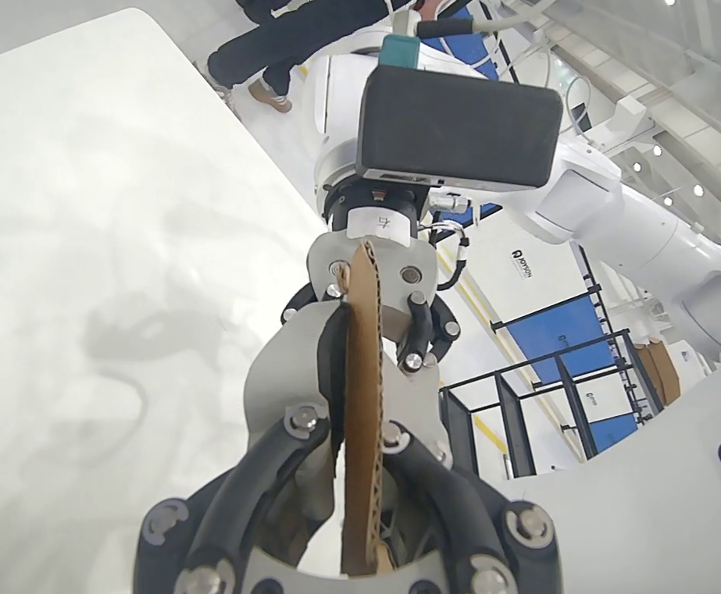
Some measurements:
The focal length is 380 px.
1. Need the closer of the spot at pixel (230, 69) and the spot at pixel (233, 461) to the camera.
spot at pixel (233, 461)
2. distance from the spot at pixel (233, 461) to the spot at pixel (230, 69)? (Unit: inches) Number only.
71.8
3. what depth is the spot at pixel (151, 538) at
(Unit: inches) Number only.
2.5
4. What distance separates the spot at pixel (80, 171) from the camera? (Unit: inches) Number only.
13.2
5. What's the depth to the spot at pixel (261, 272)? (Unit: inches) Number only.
19.6
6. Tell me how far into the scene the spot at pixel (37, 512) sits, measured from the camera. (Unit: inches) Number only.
8.1
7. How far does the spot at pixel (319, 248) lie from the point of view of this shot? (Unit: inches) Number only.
8.2
